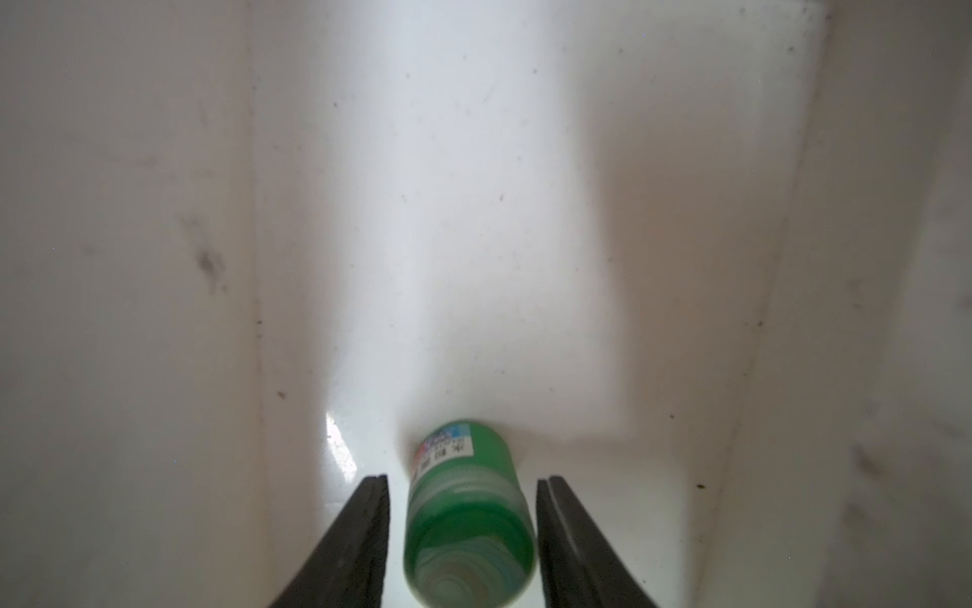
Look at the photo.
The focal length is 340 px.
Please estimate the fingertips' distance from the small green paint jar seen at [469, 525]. 1.3 centimeters
